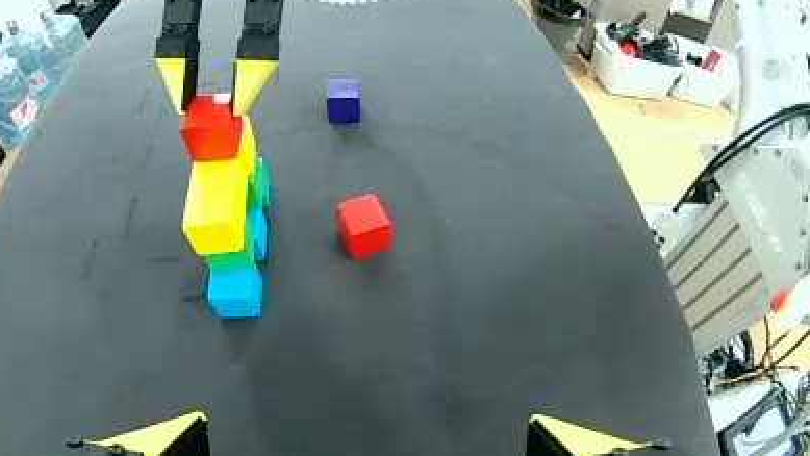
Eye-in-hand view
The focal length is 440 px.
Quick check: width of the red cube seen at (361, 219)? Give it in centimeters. Just about 3.6 cm.
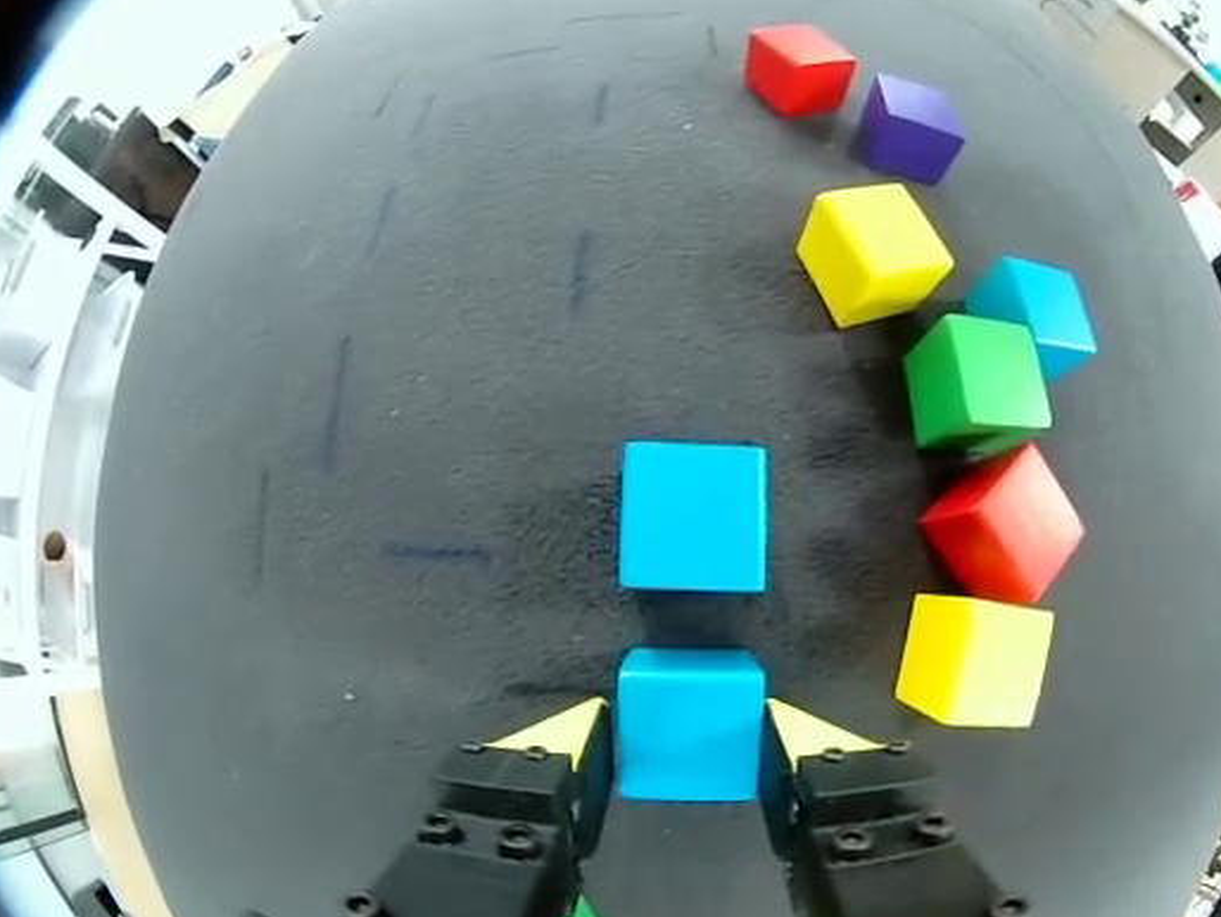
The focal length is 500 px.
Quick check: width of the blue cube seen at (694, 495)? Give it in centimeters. Just about 3.0 cm.
